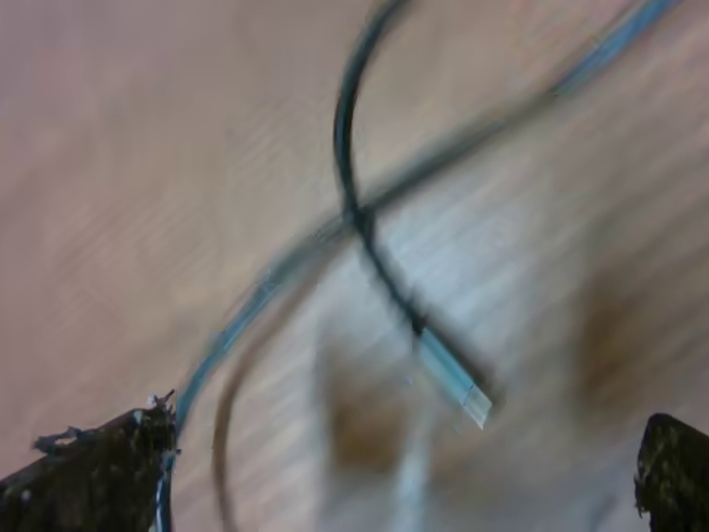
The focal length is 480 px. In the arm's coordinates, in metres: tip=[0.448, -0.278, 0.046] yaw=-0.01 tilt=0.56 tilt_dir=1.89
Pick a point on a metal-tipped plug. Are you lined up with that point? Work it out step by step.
Metal-tipped plug: pixel (457, 374)
Going straight down, the gripper lands at: (440, 397)
Error right in the picture: about 0.005 m
Error up in the picture: about 0.007 m
Picture right, in the arm's axes = (cos(yaw), sin(yaw)) = (cos(-0.01), sin(-0.01)) = (1.000, -0.010)
Picture up, in the arm's axes = (-sin(yaw), cos(yaw)) = (0.010, 1.000)
Move = error right * picture right + error up * picture up = 0.005 * (1.000, -0.010) + 0.007 * (0.010, 1.000) = (0.005, 0.007) m
Target = tip + move = (0.448, -0.278) + (0.005, 0.007) = (0.453, -0.271) m
Length of the move = sqrt(0.005^2 + 0.007^2) = 0.009 m
Lined up (within 0.02 m)? 0.009 < 0.02, so yes
